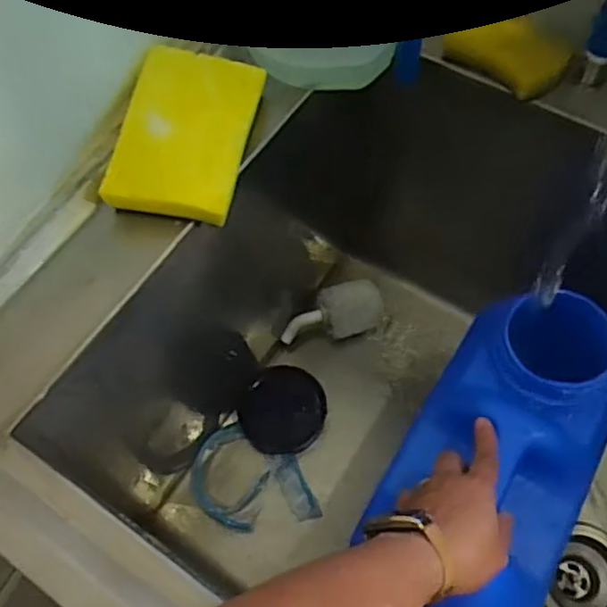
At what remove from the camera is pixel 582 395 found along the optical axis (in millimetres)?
563

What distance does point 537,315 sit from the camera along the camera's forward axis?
1.889ft

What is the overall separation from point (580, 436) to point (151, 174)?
42.4 cm

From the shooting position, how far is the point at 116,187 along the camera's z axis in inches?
19.11

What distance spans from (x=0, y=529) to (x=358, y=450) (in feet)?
1.58

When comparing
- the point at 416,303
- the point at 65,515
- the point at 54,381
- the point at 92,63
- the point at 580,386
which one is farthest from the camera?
the point at 416,303

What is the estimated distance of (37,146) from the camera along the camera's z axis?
1.549 feet

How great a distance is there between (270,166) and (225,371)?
10.98 inches

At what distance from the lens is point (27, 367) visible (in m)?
0.46

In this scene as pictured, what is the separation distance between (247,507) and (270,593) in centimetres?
46.2

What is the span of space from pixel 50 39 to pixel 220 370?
0.49m

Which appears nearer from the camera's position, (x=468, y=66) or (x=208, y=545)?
(x=468, y=66)

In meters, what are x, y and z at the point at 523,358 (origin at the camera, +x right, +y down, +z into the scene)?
(0.196, 0.049, 0.576)

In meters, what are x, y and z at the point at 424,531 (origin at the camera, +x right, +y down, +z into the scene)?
(0.077, 0.145, 0.410)

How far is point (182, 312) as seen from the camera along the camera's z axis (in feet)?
2.69

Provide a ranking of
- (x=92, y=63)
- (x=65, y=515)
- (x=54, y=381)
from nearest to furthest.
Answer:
(x=65, y=515) → (x=54, y=381) → (x=92, y=63)

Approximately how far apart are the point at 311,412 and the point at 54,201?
16.61 inches

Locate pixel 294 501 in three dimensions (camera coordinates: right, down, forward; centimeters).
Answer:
(-1.1, 23.5, 76.8)

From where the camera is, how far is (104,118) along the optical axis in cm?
51.4

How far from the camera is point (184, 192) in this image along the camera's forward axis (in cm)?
48.8

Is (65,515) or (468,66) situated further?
(468,66)

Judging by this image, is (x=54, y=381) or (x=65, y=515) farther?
(x=54, y=381)

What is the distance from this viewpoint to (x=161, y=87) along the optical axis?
50.6 cm
